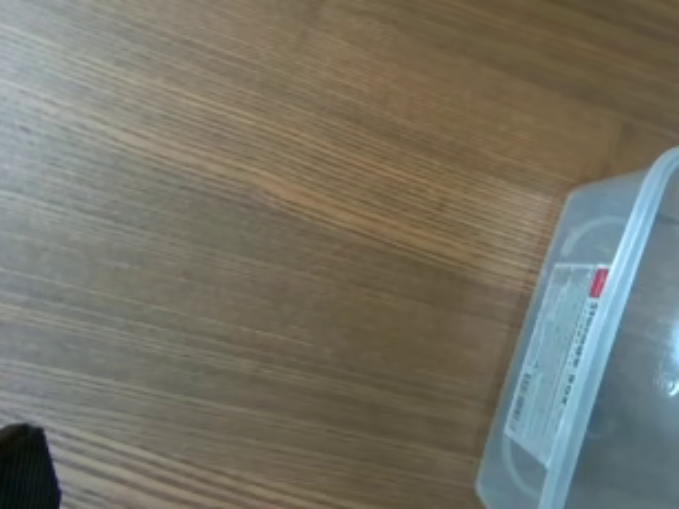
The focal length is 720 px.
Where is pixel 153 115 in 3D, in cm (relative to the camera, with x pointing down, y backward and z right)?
(-6.3, -32.8, -8.4)

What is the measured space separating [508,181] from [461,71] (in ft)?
0.19

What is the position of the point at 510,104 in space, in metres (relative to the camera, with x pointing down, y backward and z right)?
(-0.075, -0.347, 0.085)

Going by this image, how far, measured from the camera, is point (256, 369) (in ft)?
1.11

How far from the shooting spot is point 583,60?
35.1 centimetres

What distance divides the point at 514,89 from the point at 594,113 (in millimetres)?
44

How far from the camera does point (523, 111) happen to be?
1.142 ft

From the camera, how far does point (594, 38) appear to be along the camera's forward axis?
0.35 m

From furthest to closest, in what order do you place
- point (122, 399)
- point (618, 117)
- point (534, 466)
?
1. point (618, 117)
2. point (122, 399)
3. point (534, 466)

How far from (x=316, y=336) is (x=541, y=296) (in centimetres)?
11.1

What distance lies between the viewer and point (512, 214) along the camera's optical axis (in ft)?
1.15

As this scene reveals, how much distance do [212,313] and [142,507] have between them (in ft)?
0.30

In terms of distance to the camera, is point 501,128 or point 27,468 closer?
point 27,468

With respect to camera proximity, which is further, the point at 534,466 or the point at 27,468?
the point at 534,466

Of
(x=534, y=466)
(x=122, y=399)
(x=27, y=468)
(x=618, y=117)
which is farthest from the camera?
(x=618, y=117)

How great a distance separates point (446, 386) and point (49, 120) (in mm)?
220

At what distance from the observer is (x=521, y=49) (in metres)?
0.35

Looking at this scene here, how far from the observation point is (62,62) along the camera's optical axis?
0.32 meters

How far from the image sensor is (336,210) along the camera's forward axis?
1.113 feet

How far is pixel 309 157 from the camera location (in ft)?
1.11

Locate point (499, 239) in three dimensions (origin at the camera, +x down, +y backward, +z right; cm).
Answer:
(-0.8, -34.9, 7.9)

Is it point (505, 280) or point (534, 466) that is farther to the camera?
point (505, 280)

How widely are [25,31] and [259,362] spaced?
0.18 m
